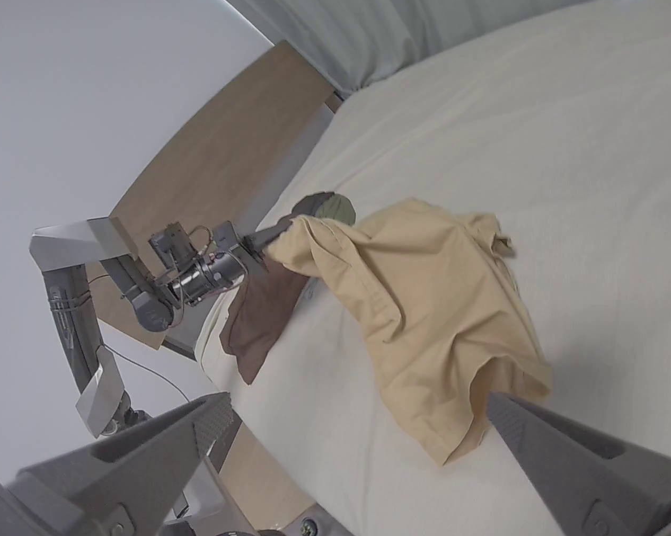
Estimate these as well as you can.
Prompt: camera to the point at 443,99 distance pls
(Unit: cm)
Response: 66.6

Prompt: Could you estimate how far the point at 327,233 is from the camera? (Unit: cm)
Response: 38.0

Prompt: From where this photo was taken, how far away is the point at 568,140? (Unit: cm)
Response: 32.2

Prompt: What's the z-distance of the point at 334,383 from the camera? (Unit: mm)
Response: 422

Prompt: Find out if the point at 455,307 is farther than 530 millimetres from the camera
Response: nope

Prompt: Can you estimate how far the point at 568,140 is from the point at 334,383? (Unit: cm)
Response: 54.8

